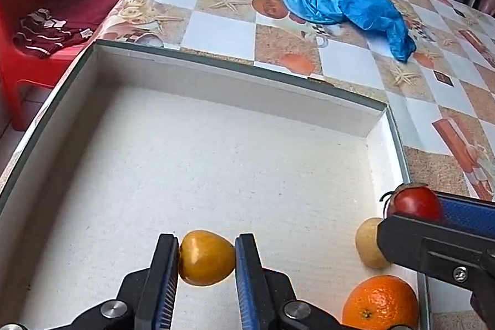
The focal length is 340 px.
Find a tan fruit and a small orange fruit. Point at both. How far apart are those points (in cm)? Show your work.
Tan fruit: at (205, 254), depth ≈ 11.0 cm
Small orange fruit: at (380, 301), depth ≈ 12.8 cm
Offset in the image plane ≈ 8.4 cm
Depth offset = 12.8 − 11.0 = 1.8 cm
Straight-line distance = √(offset in the image plane² + depth offset²) = √(8.4² + 1.8²) = 8.6 cm
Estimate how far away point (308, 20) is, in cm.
33.2
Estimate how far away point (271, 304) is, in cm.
8.1
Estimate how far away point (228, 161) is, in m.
0.205
